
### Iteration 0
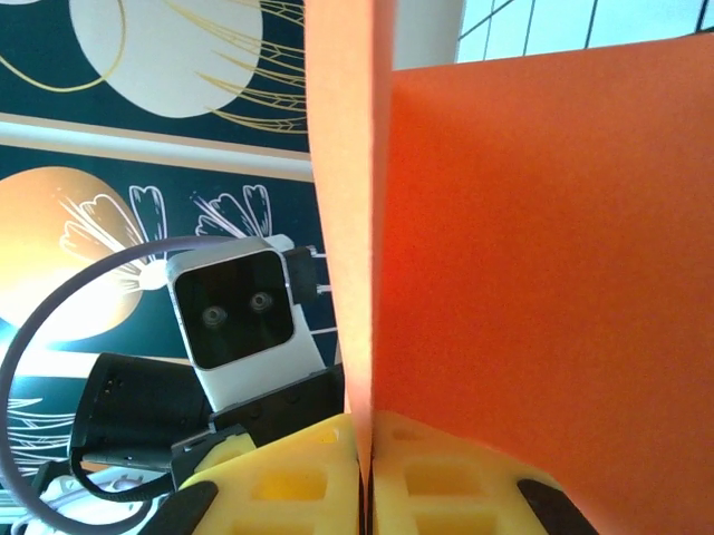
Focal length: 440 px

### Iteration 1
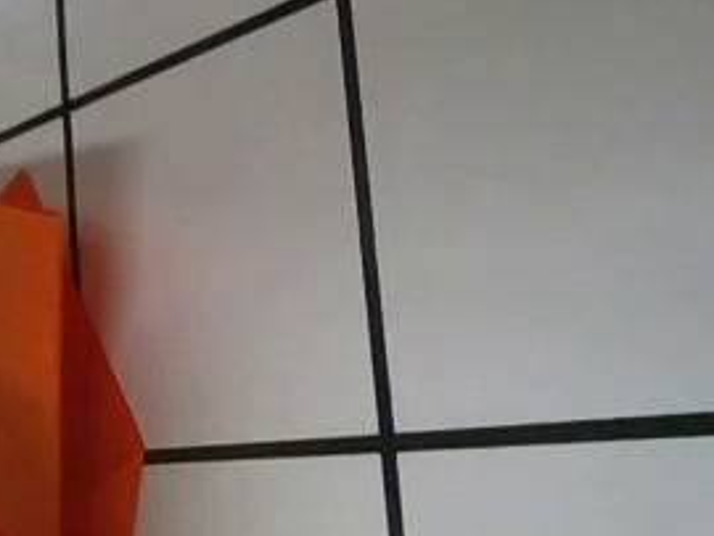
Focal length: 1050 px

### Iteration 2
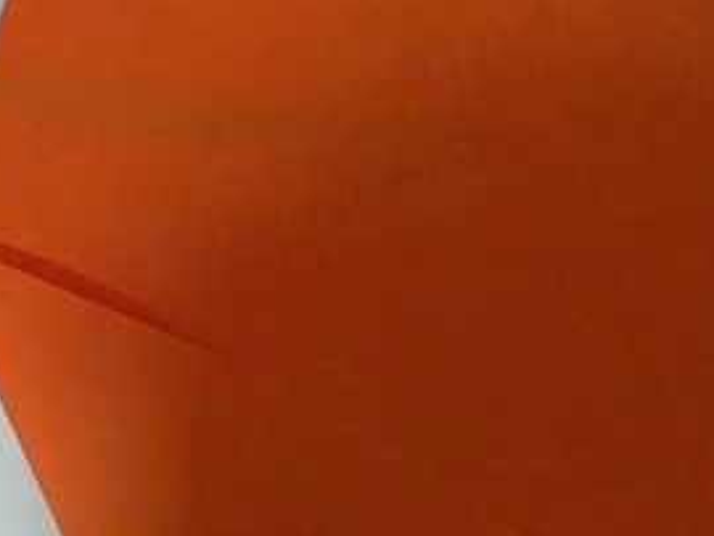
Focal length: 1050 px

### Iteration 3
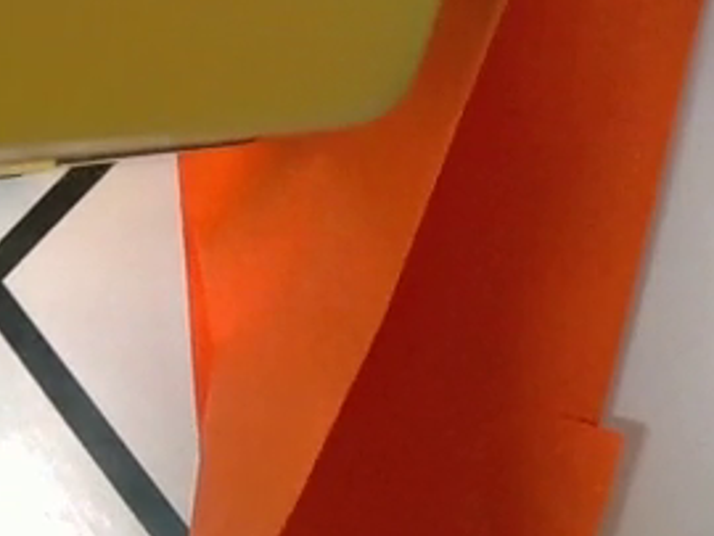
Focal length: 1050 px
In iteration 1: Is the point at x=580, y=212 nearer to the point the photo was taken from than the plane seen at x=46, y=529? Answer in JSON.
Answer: {"answer": true}
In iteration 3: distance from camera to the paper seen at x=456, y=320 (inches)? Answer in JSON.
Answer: {"answer_in": 4.1}
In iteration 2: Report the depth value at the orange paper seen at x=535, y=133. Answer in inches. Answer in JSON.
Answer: {"answer_in": 3.1}
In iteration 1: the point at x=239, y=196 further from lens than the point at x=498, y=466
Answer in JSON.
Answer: {"answer": true}
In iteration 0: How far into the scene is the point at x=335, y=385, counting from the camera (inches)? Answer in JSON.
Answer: {"answer_in": 7.5}
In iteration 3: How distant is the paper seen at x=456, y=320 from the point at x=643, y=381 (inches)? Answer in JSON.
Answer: {"answer_in": 0.7}
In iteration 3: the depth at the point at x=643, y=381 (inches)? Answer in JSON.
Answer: {"answer_in": 3.9}
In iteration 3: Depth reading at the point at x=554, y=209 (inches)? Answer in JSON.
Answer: {"answer_in": 4.1}
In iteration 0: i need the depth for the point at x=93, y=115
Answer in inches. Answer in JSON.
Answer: {"answer_in": 24.4}
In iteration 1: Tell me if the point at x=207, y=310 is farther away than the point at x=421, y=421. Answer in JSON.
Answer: {"answer": true}
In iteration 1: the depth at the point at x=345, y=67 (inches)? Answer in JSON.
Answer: {"answer_in": 9.1}
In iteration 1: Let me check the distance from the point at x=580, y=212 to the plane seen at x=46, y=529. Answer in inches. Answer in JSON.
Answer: {"answer_in": 6.3}
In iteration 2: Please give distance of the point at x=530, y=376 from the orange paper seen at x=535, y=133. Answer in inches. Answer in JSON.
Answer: {"answer_in": 0.7}
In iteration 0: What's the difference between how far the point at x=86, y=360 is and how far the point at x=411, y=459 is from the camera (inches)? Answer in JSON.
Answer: {"answer_in": 23.7}
